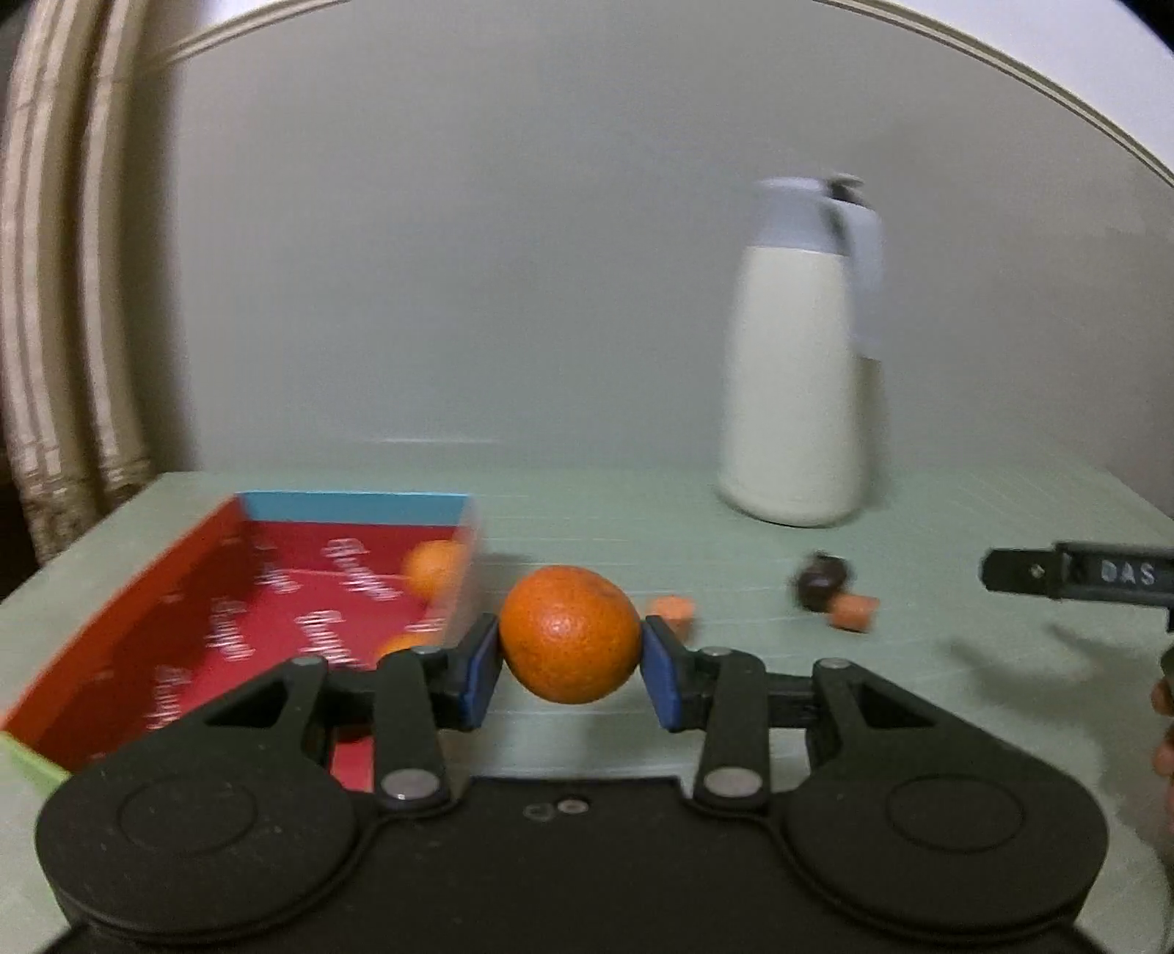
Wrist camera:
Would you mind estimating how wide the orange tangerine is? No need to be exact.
About 0.04 meters across.
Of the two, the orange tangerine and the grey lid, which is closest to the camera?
I'd say the orange tangerine.
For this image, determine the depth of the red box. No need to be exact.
Depth: 0.24 meters.
